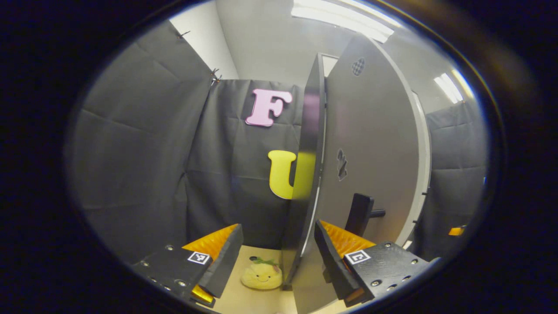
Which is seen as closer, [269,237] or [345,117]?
[345,117]

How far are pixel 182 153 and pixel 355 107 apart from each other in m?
0.898

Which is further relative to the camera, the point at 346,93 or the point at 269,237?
the point at 269,237

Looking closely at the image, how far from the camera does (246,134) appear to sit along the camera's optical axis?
91.2 cm

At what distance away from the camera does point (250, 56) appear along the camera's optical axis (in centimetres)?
197.6

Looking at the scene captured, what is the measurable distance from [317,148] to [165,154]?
0.746 metres

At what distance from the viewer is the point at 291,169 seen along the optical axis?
880 millimetres

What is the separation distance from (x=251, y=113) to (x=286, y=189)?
25.41 inches

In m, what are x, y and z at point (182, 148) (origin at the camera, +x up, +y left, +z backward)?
(0.066, 0.602, -0.710)

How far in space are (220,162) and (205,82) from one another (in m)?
0.754

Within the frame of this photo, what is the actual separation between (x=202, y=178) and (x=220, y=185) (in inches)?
5.22

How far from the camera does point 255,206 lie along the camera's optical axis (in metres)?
0.846

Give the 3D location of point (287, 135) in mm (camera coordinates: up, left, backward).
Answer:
(171, -51, -937)

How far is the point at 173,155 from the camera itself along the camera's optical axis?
625 mm

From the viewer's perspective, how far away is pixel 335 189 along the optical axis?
10.62 inches

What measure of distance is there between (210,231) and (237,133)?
796 mm

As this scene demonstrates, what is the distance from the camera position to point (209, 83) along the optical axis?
0.907 meters

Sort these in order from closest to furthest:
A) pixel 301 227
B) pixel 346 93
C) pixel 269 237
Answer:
pixel 346 93 → pixel 301 227 → pixel 269 237

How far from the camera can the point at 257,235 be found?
82.7 centimetres

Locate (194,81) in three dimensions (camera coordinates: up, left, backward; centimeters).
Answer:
(61.8, 61.3, -70.9)

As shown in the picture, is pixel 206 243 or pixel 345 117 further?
pixel 345 117

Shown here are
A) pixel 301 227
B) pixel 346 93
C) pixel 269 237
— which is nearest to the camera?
pixel 346 93

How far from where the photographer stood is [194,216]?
28.14 inches
